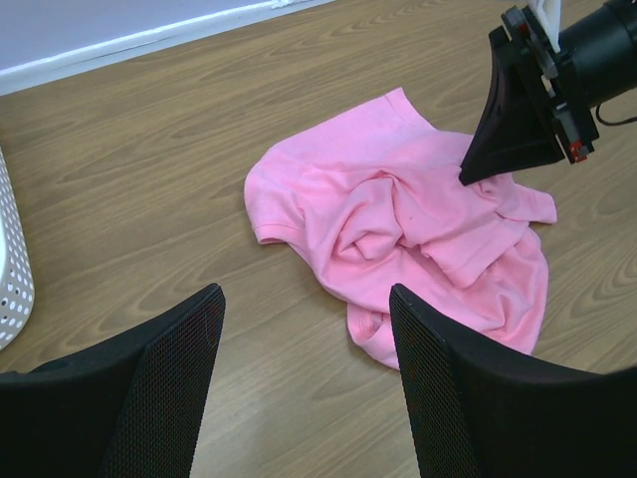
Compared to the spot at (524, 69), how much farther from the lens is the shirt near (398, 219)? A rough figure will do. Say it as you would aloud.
one hundred eight millimetres
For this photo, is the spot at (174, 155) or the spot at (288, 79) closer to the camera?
the spot at (174, 155)
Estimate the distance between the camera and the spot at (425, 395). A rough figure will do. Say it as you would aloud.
ninety-nine millimetres
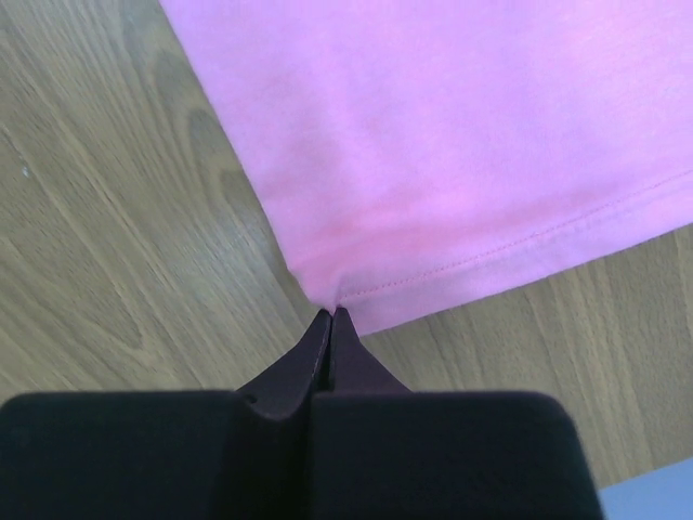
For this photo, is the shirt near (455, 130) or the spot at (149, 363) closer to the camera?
the shirt near (455, 130)
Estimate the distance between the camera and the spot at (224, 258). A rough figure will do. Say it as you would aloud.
one hundred seventy-four millimetres
